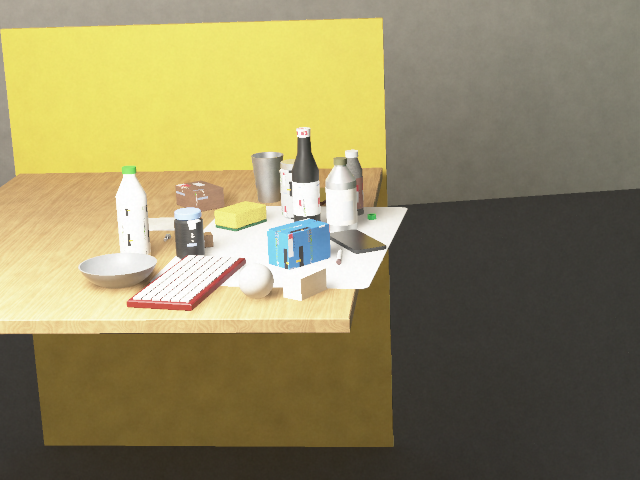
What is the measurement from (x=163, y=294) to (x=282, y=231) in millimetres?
308

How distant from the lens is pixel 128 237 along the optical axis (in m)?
2.640

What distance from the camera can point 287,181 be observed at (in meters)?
2.921

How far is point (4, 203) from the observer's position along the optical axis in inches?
126.56

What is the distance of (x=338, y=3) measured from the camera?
19.914 ft

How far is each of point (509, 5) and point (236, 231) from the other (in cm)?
366.8

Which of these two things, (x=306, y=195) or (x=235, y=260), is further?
(x=306, y=195)

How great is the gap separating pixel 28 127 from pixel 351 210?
1.140m

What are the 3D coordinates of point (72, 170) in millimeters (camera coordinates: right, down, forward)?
(-686, -193, 3531)

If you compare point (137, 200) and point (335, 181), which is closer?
point (137, 200)

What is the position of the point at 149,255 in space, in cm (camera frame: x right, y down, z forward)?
(-34.3, 3.1, 256.0)

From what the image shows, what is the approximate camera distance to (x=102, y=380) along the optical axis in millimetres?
3698

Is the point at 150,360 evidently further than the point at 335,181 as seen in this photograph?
Yes

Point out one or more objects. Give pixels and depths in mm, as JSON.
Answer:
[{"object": "bottle", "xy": [305, 180], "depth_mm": 2791}, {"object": "box", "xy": [298, 243], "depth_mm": 2567}]

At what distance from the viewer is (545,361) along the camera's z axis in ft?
13.991

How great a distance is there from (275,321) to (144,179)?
123.4cm

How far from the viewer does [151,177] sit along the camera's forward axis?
3.437 metres

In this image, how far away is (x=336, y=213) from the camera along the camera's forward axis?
2815 mm
